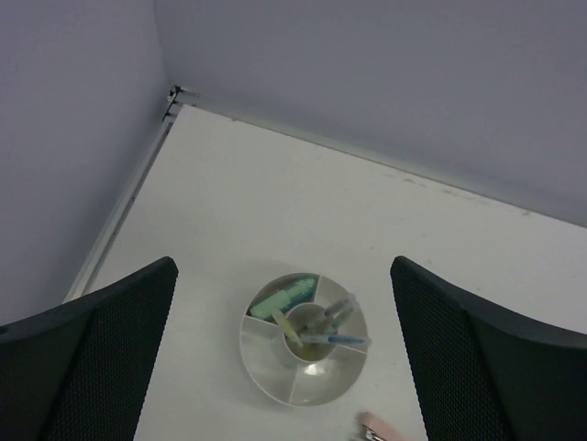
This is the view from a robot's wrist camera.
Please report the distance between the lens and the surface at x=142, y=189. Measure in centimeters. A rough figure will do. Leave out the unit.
54
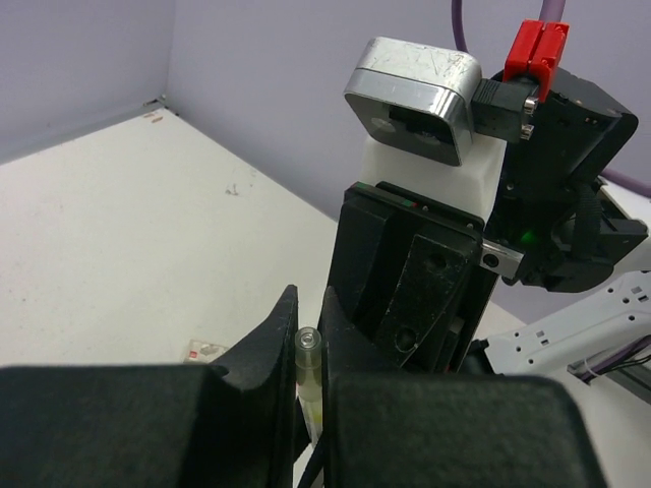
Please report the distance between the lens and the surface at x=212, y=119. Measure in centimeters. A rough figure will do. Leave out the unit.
86
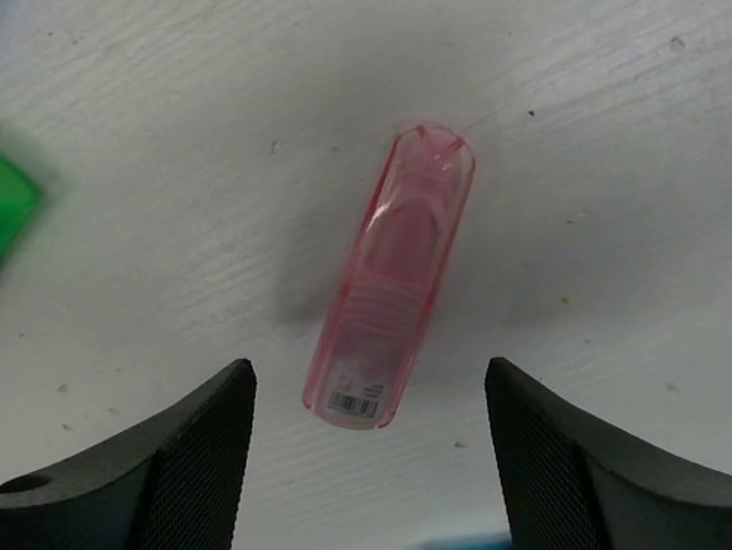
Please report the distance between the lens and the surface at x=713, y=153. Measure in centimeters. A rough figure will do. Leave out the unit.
14
